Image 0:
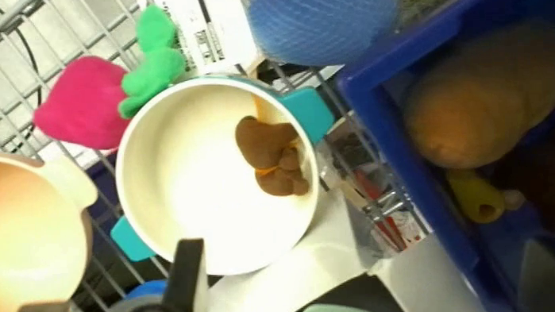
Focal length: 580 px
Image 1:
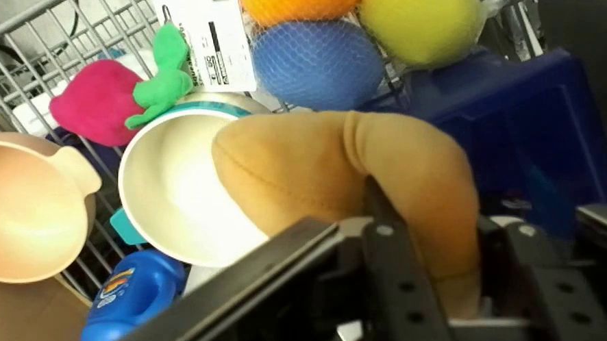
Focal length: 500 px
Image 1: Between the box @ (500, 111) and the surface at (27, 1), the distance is 1.141 m.
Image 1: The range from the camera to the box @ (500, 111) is 0.235 m.
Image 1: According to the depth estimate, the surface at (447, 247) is 0.137 m from the camera.
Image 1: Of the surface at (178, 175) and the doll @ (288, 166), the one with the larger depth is the surface at (178, 175).
